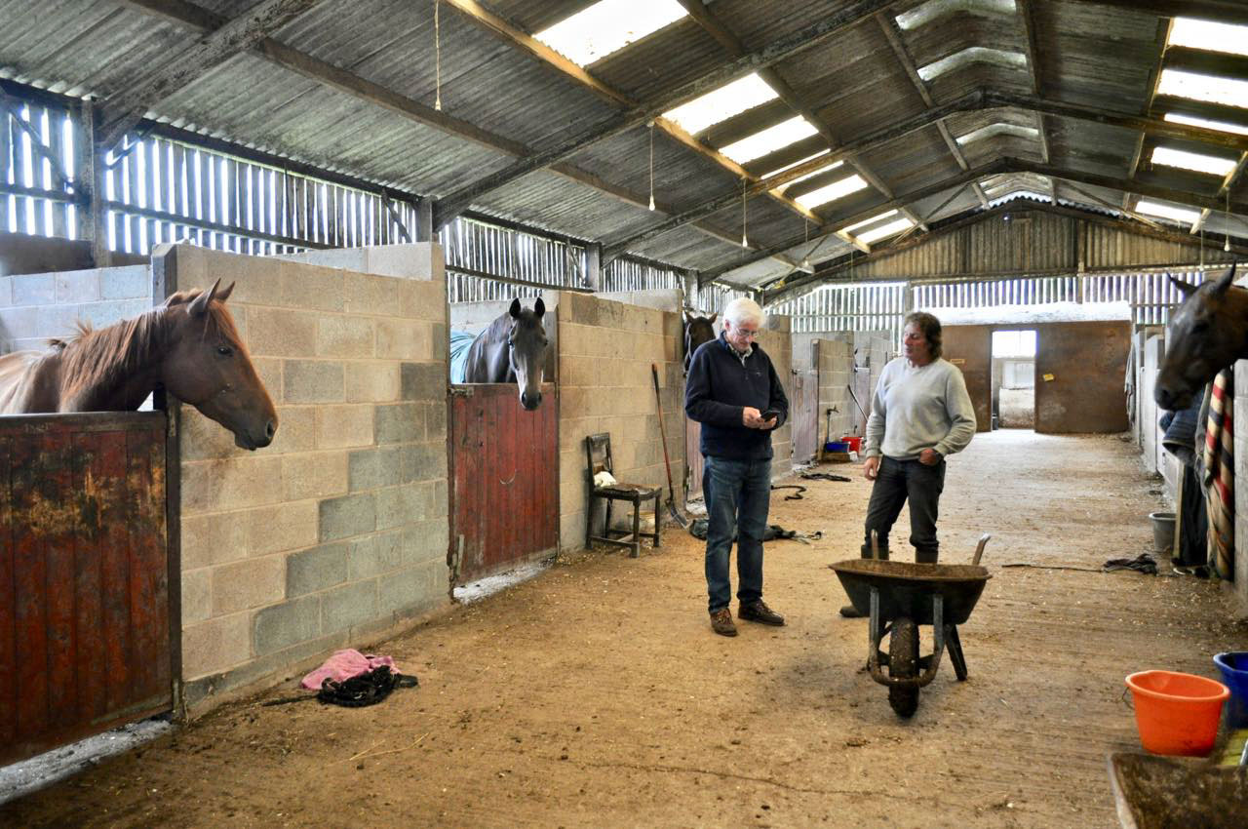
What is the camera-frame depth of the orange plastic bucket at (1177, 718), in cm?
275.2
